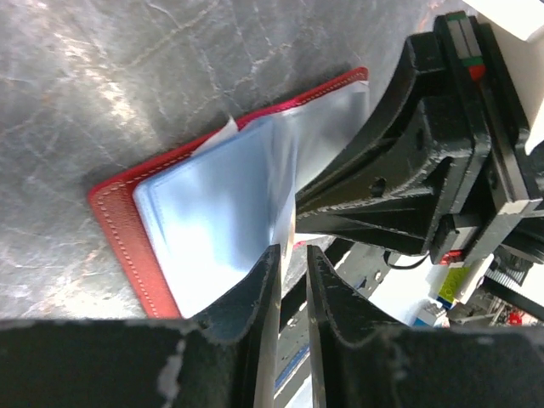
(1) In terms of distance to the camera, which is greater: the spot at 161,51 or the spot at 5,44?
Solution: the spot at 161,51
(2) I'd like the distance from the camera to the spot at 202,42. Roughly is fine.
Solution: 139 millimetres
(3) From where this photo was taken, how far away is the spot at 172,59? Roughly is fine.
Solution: 134 millimetres
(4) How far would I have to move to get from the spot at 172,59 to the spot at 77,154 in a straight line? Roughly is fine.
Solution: 46 millimetres
